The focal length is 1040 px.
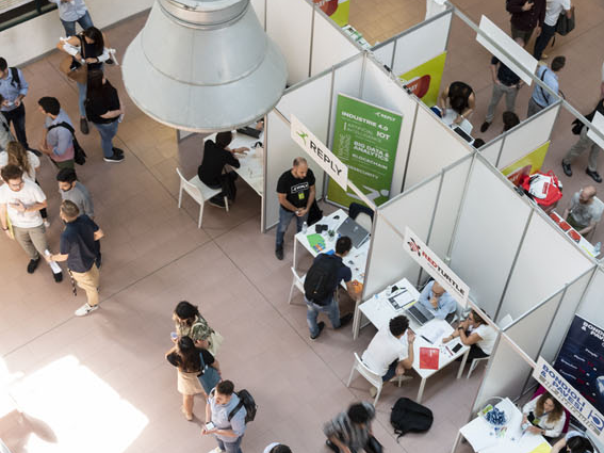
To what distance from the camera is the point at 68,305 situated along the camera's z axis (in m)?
10.3

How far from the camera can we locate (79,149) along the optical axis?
11.4 metres

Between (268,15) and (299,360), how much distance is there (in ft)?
12.2

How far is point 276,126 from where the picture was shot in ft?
33.0

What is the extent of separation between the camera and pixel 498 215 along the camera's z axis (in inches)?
365

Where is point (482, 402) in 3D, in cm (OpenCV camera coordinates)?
(160, 156, 902)

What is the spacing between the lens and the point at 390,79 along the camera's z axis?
9.88 m

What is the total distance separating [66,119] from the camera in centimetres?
1071

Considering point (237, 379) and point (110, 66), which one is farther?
point (110, 66)

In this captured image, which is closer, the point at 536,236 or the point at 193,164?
the point at 536,236

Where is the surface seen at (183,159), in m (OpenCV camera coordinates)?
(-1.25, -0.71, 11.54)

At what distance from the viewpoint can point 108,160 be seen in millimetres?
11582

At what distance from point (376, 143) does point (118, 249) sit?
111 inches

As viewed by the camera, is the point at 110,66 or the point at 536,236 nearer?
the point at 536,236

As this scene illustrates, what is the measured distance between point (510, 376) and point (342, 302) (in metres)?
1.84

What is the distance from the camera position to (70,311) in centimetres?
1024

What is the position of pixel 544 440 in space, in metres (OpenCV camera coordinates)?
(2.10, 1.86, 8.72)

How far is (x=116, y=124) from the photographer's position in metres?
11.4

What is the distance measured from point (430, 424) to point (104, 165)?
4.67 m

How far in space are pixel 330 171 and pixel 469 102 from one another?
2.01 m

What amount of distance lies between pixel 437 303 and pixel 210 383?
2.21 meters
